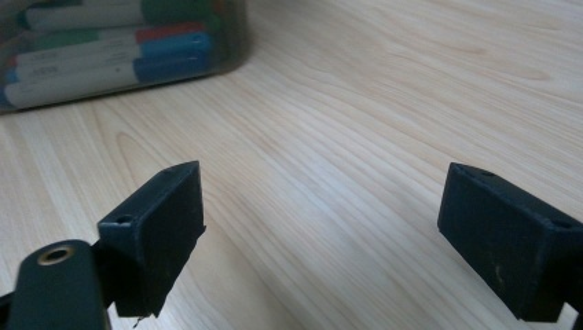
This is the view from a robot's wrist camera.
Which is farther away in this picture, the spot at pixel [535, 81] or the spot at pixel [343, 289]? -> spot at pixel [535, 81]
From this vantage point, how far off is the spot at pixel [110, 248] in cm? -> 6.3
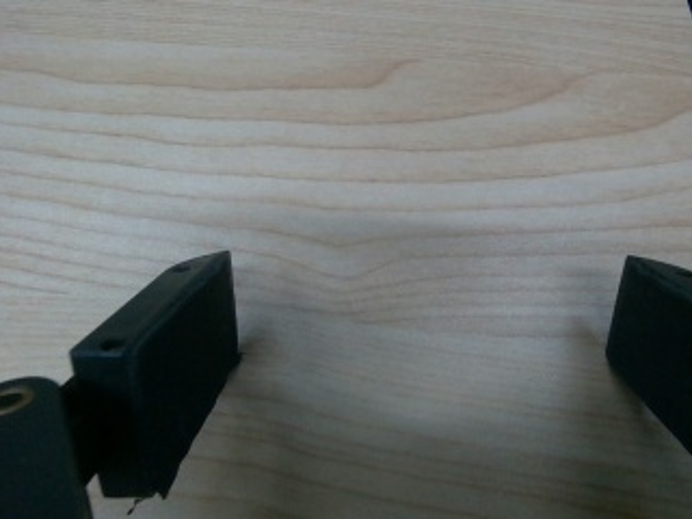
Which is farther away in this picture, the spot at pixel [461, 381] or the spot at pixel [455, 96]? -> spot at pixel [455, 96]
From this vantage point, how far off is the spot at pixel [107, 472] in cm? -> 6.5
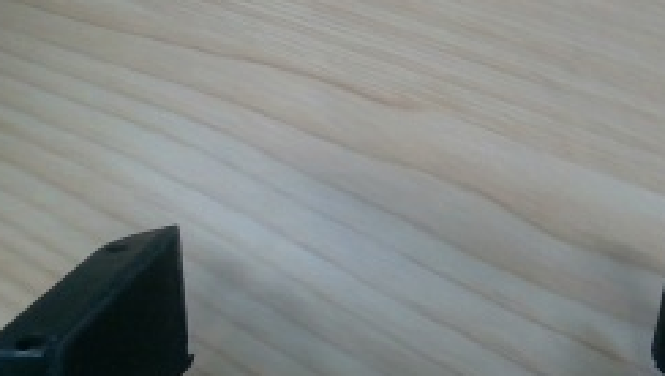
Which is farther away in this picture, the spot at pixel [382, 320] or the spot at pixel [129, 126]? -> spot at pixel [129, 126]
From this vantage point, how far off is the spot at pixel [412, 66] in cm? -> 14.6
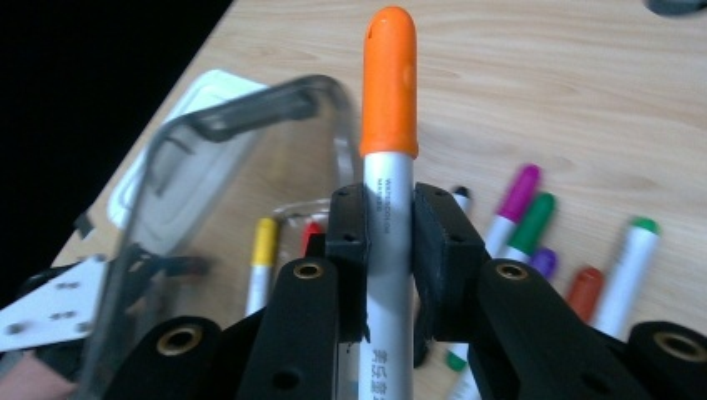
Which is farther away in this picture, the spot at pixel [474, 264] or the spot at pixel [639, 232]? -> spot at pixel [639, 232]
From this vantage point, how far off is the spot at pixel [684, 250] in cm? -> 21.7
